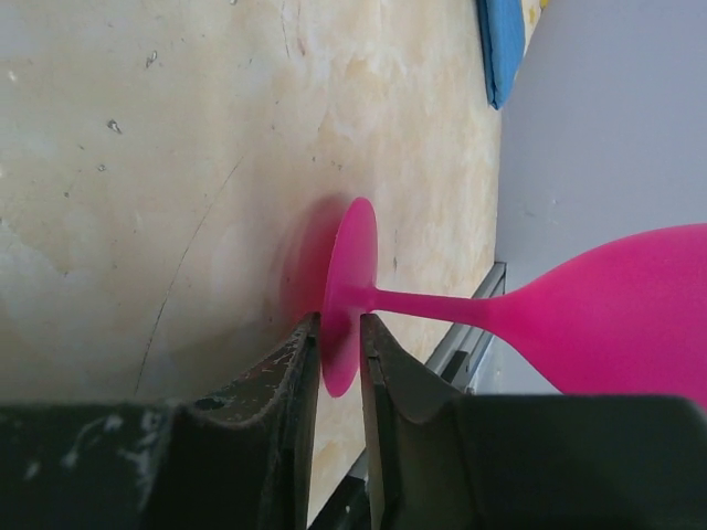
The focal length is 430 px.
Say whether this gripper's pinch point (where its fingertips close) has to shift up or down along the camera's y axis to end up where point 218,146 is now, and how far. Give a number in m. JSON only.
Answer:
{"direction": "up", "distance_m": 0.051}

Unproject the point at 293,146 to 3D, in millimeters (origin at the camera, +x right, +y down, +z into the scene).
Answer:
(-19, -39, 138)

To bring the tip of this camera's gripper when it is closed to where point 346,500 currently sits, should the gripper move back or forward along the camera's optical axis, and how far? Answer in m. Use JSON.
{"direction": "forward", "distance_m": 0.056}

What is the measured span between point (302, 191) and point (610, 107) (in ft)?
1.428

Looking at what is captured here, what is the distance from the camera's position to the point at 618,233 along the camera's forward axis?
474mm

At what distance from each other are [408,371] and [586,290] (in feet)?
0.192

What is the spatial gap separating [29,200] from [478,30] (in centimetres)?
33.7

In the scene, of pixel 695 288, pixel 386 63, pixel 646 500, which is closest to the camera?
pixel 646 500

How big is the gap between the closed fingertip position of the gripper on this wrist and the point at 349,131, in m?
0.076

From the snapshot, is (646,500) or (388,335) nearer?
(646,500)

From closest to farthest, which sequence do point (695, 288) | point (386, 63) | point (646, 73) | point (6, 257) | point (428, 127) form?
1. point (6, 257)
2. point (695, 288)
3. point (386, 63)
4. point (428, 127)
5. point (646, 73)

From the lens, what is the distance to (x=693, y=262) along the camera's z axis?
10.8cm

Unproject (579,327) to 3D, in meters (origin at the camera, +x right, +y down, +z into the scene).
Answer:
(0.060, 0.016, 0.115)

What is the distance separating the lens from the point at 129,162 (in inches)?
3.52

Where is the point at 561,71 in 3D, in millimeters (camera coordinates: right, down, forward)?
(221, -209, 454)

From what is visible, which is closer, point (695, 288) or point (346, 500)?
point (695, 288)

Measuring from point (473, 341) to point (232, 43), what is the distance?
1.156 ft

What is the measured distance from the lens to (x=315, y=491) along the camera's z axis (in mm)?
175

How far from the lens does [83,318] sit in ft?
0.276

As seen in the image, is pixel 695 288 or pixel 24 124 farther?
pixel 695 288

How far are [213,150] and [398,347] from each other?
69mm

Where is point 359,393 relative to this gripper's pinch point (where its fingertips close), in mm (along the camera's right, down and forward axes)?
(7, 38, 53)

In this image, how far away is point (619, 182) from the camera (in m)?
0.459

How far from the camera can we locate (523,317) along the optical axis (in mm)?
128

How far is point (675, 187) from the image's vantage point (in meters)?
0.437

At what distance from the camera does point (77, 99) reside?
0.079 meters

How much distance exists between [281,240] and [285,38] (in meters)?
0.061
